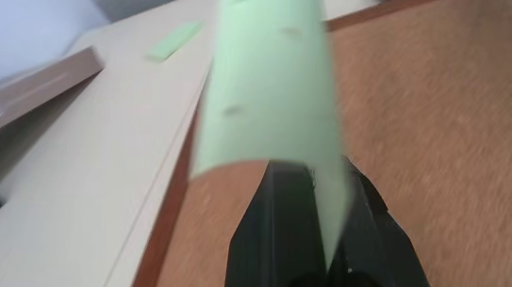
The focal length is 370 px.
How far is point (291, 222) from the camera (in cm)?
6.3
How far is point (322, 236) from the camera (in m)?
0.064
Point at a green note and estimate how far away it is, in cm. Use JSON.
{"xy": [188, 30], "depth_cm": 52.9}
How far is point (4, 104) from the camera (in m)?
0.436
